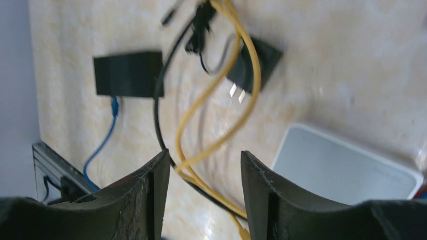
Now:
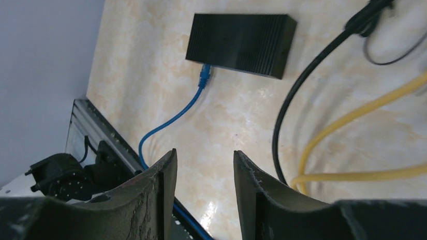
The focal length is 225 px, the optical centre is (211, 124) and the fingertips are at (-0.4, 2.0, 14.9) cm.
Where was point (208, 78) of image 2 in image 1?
[118, 106]
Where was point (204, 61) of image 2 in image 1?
[109, 94]
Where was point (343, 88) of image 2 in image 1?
[199, 96]
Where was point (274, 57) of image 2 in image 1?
[148, 82]
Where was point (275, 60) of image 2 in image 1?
[149, 84]
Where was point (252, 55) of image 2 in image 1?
[136, 83]
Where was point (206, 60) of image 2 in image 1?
[110, 93]
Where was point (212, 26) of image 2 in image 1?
[106, 65]
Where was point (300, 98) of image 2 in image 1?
[179, 108]
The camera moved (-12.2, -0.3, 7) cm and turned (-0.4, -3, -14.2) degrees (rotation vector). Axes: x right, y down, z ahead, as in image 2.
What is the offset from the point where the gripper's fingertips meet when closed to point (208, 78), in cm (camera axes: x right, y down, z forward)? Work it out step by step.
In image 1: (118, 106)
Lens distortion: small
Corrected for the turn = (118, 106) rotated by (0.4, 3, 14.2) degrees = (139, 84)
Disparity in x = 139 - 208 = -69 px
Pixels from centre = 139 - 211 = -72 px
Depth = (focal length × move right - pixels from centre × move ahead) / disparity = (225 × (-12.2) - (-72) × 7) / (-69) = (-2745 - (-504)) / (-69) = -2241 / (-69) = 32.5 cm
Right of the camera = (x - centre x) × depth / focal length = (208 - 211) × 32.5 / 225 = -0.4 cm
Down from the camera = (y - centre y) × depth / focal length = (78 - 124) × 32.5 / 225 = -6.6 cm
From the fingertips = (right, down, depth) - fingertips = (-0.4, -6.6, 32.5) - (-0.4, 2.0, 14.9) = (0.0, -8.6, 17.6) cm
Is that point where the fingertips would close? no
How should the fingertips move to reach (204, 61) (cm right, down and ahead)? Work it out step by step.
In image 1: (109, 94)
Lens distortion: small
Corrected for the turn = (109, 94) rotated by (0.4, 3, 14.2) degrees = (133, 71)
Disparity in x = 133 - 204 = -71 px
Pixels from centre = 133 - 211 = -78 px
Depth = (focal length × move right - pixels from centre × move ahead) / disparity = (225 × (-12.2) - (-78) × 7) / (-71) = (-2745 - (-546)) / (-71) = -2199 / (-71) = 31.0 cm
Right of the camera = (x - centre x) × depth / focal length = (204 - 211) × 31.0 / 225 = -1.0 cm
Down from the camera = (y - centre y) × depth / focal length = (61 - 124) × 31.0 / 225 = -8.7 cm
From the fingertips = (right, down, depth) - fingertips = (-1.0, -8.7, 31.0) - (-0.4, 2.0, 14.9) = (-0.6, -10.7, 16.1) cm
Is that point where the fingertips would close? no
